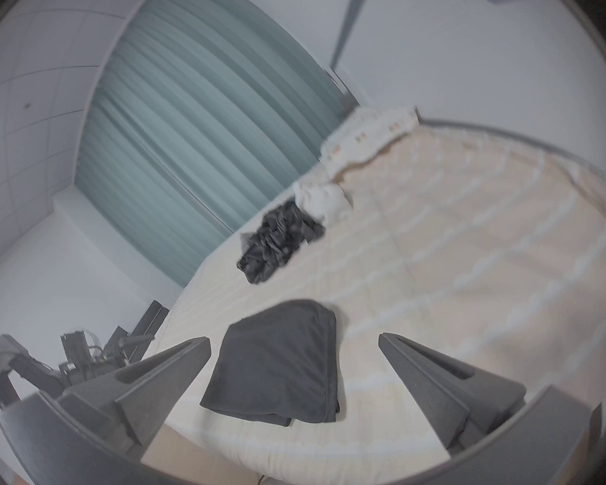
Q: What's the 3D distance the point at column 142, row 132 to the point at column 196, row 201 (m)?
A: Roughly 0.973 m
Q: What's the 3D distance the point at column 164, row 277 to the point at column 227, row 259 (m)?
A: Roughly 2.206 m
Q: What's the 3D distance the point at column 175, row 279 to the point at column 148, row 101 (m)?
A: Roughly 2.468 m
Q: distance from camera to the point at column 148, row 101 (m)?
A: Roughly 1.149 m
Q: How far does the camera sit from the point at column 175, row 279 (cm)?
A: Roughly 251.7 cm
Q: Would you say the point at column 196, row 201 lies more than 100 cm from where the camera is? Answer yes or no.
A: Yes
